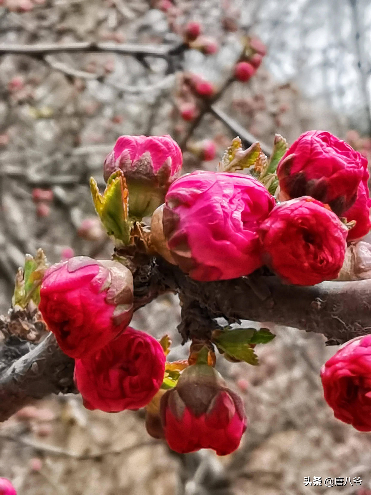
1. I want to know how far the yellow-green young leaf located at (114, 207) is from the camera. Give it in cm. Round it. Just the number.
10
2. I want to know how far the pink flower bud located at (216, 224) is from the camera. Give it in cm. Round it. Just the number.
9
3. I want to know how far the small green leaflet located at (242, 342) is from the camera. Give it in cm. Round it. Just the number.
11
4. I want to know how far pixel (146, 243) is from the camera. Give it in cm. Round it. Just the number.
10
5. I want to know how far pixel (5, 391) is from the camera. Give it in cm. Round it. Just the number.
13
